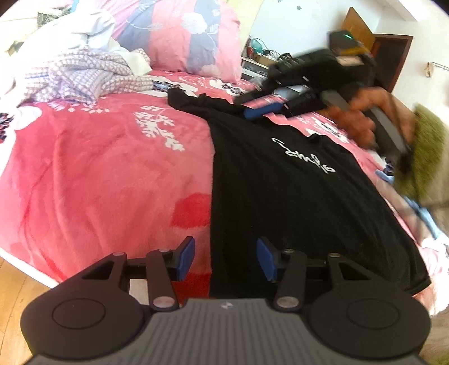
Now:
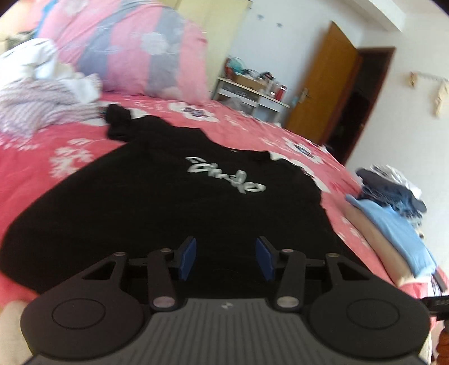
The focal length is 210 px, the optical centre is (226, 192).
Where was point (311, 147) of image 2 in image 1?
[334, 127]
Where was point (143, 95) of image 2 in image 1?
[182, 72]
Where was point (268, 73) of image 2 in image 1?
[288, 54]
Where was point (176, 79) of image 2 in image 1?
[215, 57]
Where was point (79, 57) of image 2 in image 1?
[120, 33]
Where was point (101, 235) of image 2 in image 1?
[224, 186]
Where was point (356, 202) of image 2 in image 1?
[386, 177]
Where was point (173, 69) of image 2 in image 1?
[212, 48]
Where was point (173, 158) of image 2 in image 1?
[244, 128]
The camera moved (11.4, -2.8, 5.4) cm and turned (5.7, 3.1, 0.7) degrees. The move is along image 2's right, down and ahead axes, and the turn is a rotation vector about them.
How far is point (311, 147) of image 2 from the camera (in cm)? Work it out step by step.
In image 1: (334, 127)
Lens distortion: too large to triangulate
Depth by eye ≈ 119.8 cm
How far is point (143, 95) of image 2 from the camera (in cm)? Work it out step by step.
In image 1: (182, 72)
Lens distortion: too large to triangulate
Depth by eye ≈ 79.4 cm
